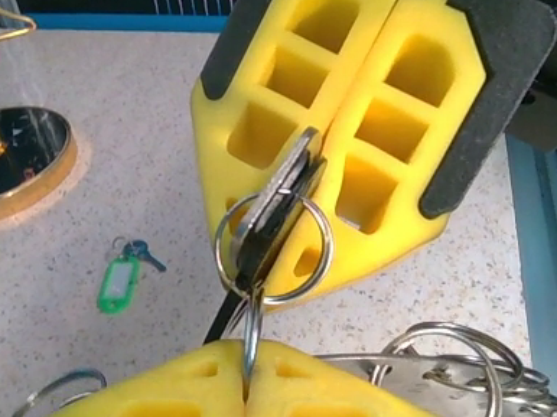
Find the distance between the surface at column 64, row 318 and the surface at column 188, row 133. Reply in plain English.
Looks like 21.6 cm.

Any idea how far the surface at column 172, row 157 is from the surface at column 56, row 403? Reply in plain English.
Around 23.5 cm, point to point.

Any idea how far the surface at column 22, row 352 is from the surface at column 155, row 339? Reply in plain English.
Around 8.6 cm.

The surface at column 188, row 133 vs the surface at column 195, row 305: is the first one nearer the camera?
no

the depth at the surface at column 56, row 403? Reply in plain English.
It's about 32.5 cm away.

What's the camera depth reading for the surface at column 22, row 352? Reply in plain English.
I'd estimate 35.2 cm.

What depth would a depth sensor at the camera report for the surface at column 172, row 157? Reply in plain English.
I'd say 49.6 cm.

